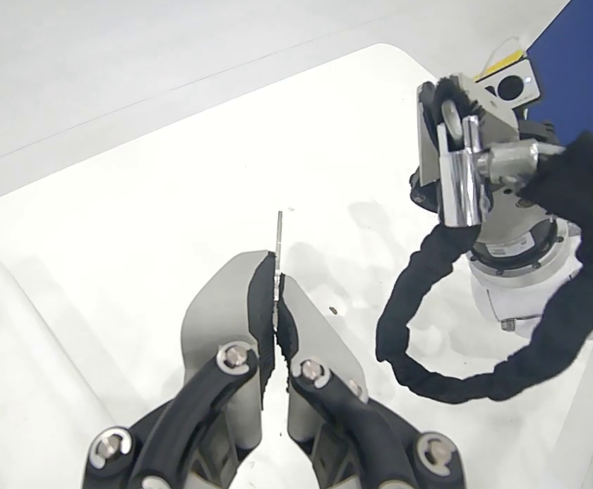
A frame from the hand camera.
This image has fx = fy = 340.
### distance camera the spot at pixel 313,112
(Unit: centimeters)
Maybe 52.6 centimeters.

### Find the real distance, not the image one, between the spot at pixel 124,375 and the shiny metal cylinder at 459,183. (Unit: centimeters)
It's about 28.7 centimeters.

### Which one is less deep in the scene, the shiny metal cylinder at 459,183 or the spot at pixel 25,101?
The shiny metal cylinder at 459,183 is nearer the lens.

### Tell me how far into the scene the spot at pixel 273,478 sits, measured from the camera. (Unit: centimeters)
Maybe 26.7 centimeters.

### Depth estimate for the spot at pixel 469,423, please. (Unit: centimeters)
35.0 centimeters from the camera.

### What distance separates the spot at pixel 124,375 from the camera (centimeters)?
About 27.2 centimeters.

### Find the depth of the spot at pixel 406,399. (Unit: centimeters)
The spot at pixel 406,399 sits about 34.2 centimeters away.

